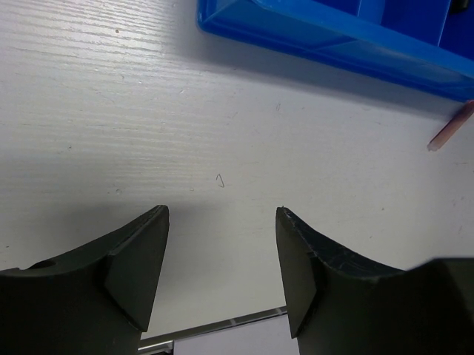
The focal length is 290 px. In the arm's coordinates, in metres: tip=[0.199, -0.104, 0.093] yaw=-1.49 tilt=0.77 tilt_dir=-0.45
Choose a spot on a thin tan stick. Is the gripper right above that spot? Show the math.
Thin tan stick: pixel (463, 115)
Spot straight below the gripper: (176, 178)
Error right in the image ≈ 0.342 m
Error up in the image ≈ 0.045 m
Image right, in the arm's axes = (cos(yaw), sin(yaw)) = (cos(-1.49), sin(-1.49)) = (0.081, -0.997)
Image up, in the arm's axes = (-sin(yaw), cos(yaw)) = (0.997, 0.081)
Move = error right * image right + error up * image up = 0.342 * (0.081, -0.997) + 0.045 * (0.997, 0.081) = (0.073, -0.337) m
New position = tip + move = (0.199, -0.104) + (0.073, -0.337) = (0.272, -0.441) m
Length of the move = sqrt(0.073^2 + (-0.337)^2) = 0.345 m
Lined up (within 0.02 m)? 0.345 >= 0.02, so no
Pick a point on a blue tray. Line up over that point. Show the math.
Blue tray: pixel (410, 44)
Spot straight below the gripper: (176, 178)
Error right in the image ≈ 0.121 m
Error up in the image ≈ 0.090 m
Image right, in the arm's axes = (cos(yaw), sin(yaw)) = (cos(-1.49), sin(-1.49)) = (0.081, -0.997)
Image up, in the arm's axes = (-sin(yaw), cos(yaw)) = (0.997, 0.081)
Move = error right * image right + error up * image up = 0.121 * (0.081, -0.997) + 0.090 * (0.997, 0.081) = (0.100, -0.113) m
New position = tip + move = (0.199, -0.104) + (0.100, -0.113) = (0.299, -0.217) m
Length of the move = sqrt(0.100^2 + (-0.113)^2) = 0.151 m
Lined up before the move (within 0.02 m)? 0.151 >= 0.02, so no
